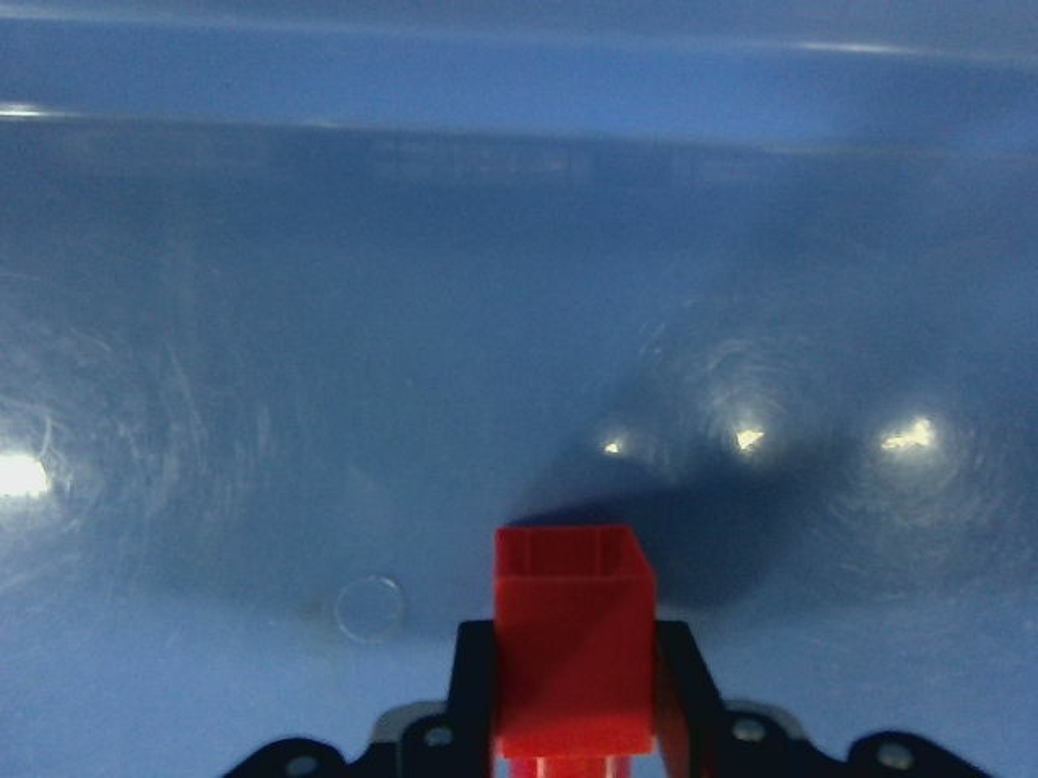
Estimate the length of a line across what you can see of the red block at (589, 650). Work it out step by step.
Physical size ~ 3.0 cm
Endpoints: (498, 650), (652, 650)
Apparent size = 652 - 498 = 154 px
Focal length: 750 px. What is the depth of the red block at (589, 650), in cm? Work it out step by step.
Distance from the camera = focal length * physical size / apparent size = 750 * 3.0 / 154 = 14.6 cm
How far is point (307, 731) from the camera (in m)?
0.181
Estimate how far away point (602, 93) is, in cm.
15.1
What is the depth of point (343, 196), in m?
0.164
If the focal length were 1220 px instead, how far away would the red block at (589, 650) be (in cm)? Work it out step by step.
Distance from the camera = focal length * physical size / apparent size = 1220 * 3.0 / 154 = 23.8 cm
